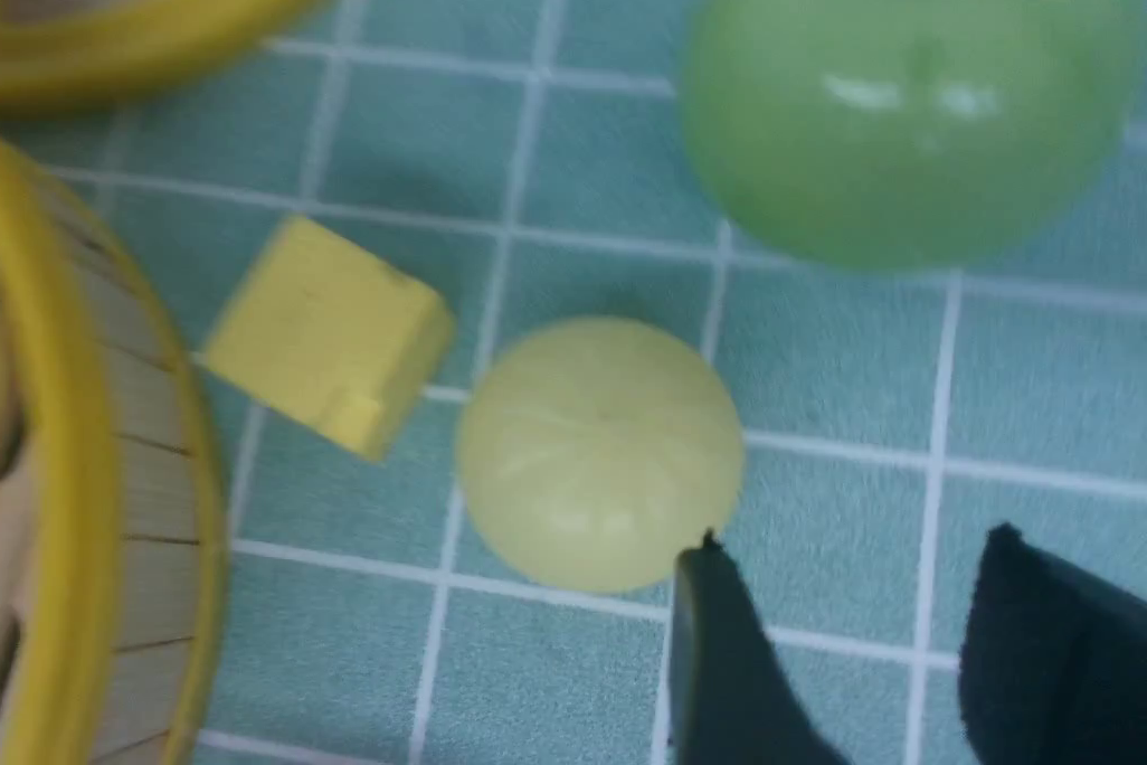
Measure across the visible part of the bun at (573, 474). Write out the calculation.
True size ~ 5.3 cm
Opposite edges: (491, 548), (703, 358)
Size in the image = sqrt((703 - 491)**2 + (548 - 358)**2) = 285 px
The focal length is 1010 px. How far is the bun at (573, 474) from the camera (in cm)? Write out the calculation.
Depth = focal length * true size / size in the image = 1010 * 5.3 / 285 = 18.8 cm
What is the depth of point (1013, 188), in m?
0.17
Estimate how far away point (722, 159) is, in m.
0.18
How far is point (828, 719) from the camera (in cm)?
19.4
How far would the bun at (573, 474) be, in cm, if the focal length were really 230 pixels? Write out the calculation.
Depth = focal length * true size / size in the image = 230 * 5.3 / 285 = 4.3 cm
